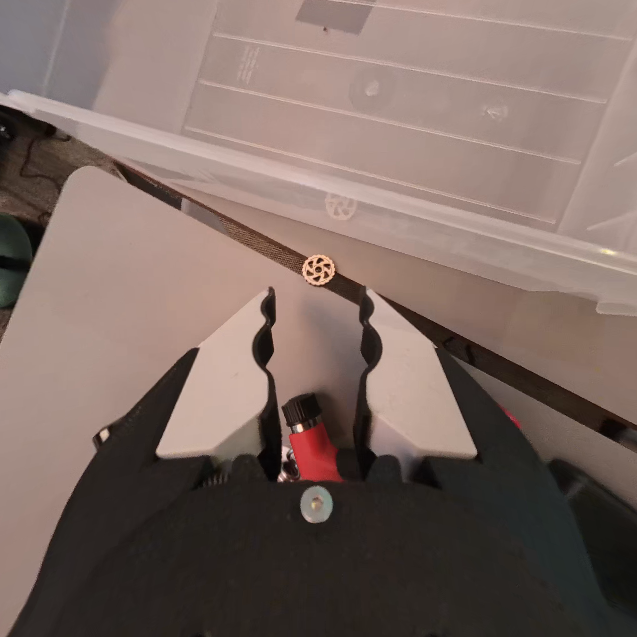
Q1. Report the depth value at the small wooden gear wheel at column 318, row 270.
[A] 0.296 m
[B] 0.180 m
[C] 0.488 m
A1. B

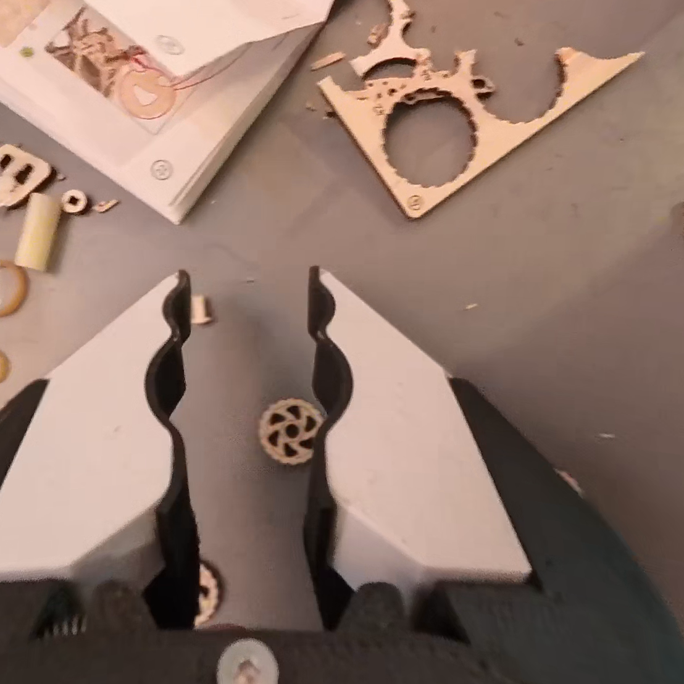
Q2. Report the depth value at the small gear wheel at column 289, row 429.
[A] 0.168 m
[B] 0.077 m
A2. A

